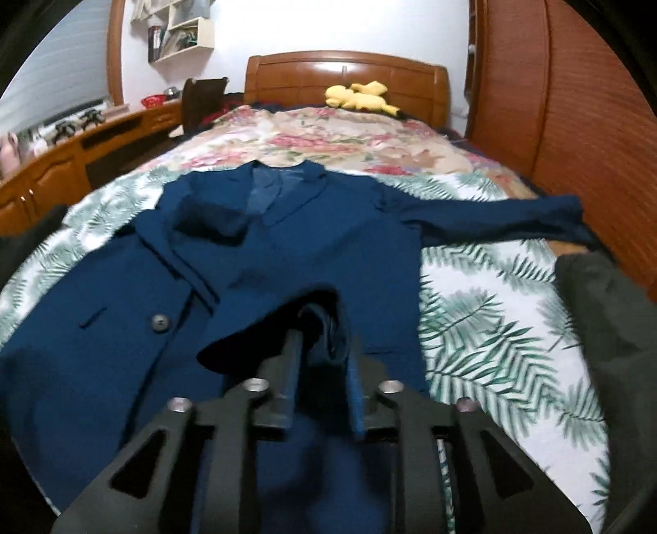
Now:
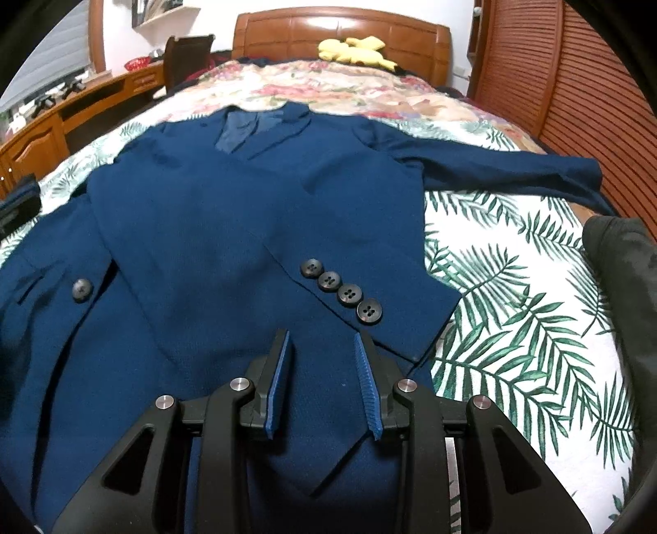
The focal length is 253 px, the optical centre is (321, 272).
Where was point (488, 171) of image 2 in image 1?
[475, 225]
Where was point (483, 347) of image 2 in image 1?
[462, 362]
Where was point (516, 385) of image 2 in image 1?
[488, 387]
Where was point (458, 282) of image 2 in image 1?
[445, 318]
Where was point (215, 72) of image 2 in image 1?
[230, 116]
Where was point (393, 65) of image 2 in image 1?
[395, 110]
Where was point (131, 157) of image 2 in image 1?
[173, 208]
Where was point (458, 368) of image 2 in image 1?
[444, 376]
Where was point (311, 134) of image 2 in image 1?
[329, 196]
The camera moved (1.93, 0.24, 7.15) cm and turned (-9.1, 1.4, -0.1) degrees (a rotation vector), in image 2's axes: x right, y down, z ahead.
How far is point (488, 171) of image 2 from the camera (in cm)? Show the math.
In image 1: (475, 225)
Lens distortion: too large to triangulate
Depth ≈ 23.1 cm
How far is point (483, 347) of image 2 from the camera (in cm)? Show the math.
In image 1: (462, 362)
Lens distortion: too large to triangulate
Depth ≈ 12.8 cm
